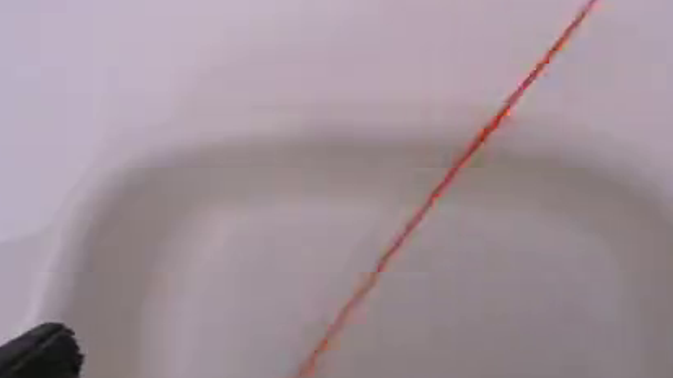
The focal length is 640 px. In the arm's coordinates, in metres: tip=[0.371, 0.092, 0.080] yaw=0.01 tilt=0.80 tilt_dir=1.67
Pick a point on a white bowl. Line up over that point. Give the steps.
White bowl: pixel (186, 173)
Going straight down, the gripper lands at: (420, 354)
Gap right in the picture ~ -0.071 m
Gap up in the picture ~ 0.055 m
Picture right, in the arm's axes = (cos(yaw), sin(yaw)) = (cos(0.01), sin(0.01)) = (1.000, 0.010)
Picture up, in the arm's axes = (-sin(yaw), cos(yaw)) = (-0.010, 1.000)
Move = gap right * picture right + gap up * picture up = -0.071 * (1.000, 0.010) + 0.055 * (-0.010, 1.000) = (-0.072, 0.054) m
Goal = tip + move = (0.371, 0.092) + (-0.072, 0.054) = (0.299, 0.146) m
Distance to move = sqrt((-0.072)**2 + 0.054**2) = 0.090 m
Lined up before the move (within 0.02 m)? 0.090 >= 0.02, so no
